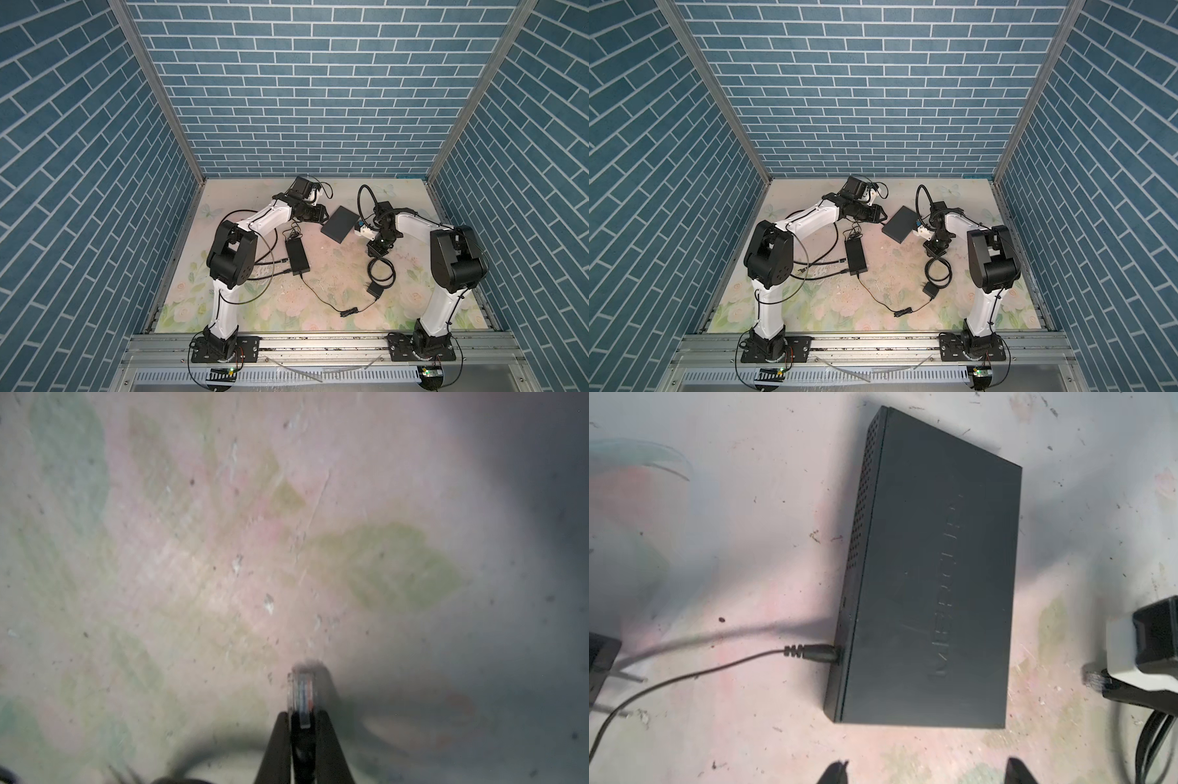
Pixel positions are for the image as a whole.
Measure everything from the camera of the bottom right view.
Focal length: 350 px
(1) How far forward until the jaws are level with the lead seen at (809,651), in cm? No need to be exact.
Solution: roughly 8 cm
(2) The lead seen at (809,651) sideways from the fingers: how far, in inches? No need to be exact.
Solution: 2 in to the left
